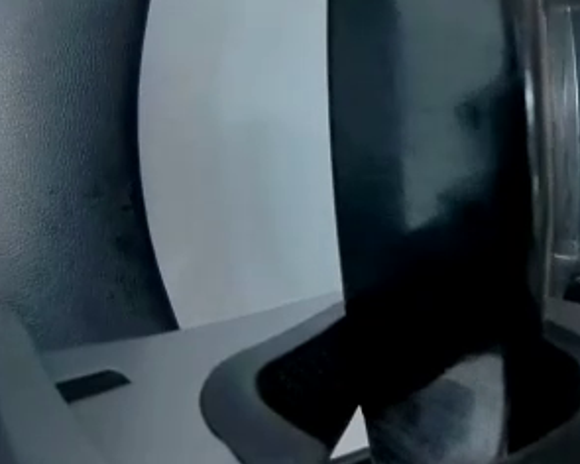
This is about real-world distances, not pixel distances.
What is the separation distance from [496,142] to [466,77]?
1.5 cm

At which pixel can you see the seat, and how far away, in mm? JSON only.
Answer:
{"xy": [435, 69], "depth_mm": 49}

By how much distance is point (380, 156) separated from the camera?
0.205ft

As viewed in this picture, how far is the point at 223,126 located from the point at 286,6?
13.4 cm

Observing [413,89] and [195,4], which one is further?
[195,4]

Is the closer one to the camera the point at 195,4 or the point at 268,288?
the point at 195,4

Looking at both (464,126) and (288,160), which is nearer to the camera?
(464,126)

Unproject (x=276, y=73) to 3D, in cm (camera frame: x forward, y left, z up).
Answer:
(27.2, 2.2, 14.9)

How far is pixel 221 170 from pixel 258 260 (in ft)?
0.322

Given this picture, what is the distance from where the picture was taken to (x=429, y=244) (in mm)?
62

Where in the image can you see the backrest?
(40, 89)

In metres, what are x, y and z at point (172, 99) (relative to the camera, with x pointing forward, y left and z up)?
(0.248, 0.106, 0.103)

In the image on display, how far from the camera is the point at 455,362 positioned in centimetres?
7.0

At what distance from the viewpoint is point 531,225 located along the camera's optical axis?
0.049 metres

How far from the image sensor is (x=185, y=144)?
26.3 centimetres

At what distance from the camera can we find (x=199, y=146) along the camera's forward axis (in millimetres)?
269

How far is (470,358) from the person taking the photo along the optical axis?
0.223ft

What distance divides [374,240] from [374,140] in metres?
0.024

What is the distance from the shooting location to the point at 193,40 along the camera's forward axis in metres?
0.238
